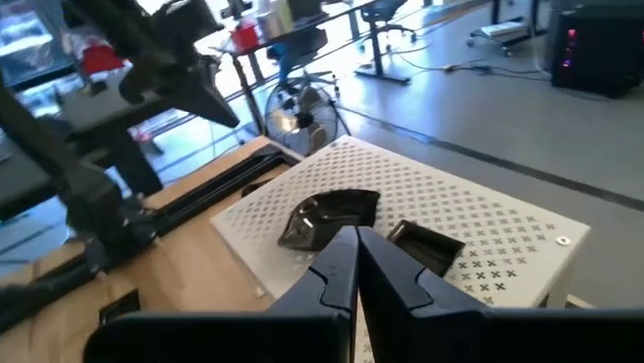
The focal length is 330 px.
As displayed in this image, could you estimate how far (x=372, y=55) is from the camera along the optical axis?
386.8cm

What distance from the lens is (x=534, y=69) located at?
8.928ft

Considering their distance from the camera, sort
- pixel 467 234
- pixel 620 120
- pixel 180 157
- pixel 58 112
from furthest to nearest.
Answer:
pixel 180 157 → pixel 620 120 → pixel 58 112 → pixel 467 234

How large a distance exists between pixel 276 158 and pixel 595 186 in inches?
65.56

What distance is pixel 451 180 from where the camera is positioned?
1.182 ft

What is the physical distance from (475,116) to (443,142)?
39.5 centimetres

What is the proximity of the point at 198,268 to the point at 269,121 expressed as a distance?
1.99 metres

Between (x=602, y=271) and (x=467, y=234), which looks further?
(x=602, y=271)

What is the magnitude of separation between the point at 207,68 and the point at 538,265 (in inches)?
15.75

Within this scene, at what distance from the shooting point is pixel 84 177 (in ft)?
1.84

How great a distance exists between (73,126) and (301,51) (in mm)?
1905

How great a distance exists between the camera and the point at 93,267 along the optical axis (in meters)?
0.60

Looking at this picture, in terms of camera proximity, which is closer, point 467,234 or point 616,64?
point 467,234

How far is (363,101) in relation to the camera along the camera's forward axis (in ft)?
9.99

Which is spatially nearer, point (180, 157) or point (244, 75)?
point (244, 75)

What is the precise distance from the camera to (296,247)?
30.8 cm

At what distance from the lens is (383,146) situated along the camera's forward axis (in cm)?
236.2

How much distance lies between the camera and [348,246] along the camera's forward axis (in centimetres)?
8.7

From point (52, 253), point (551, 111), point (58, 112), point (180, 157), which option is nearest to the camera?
point (52, 253)

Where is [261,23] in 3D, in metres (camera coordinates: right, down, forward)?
(-0.412, -1.080, 2.259)

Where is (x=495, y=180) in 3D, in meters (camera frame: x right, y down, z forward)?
(0.951, -0.003, 1.793)

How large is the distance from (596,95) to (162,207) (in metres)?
2.75

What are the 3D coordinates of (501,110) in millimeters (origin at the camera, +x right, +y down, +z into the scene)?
(1292, -513, 2348)
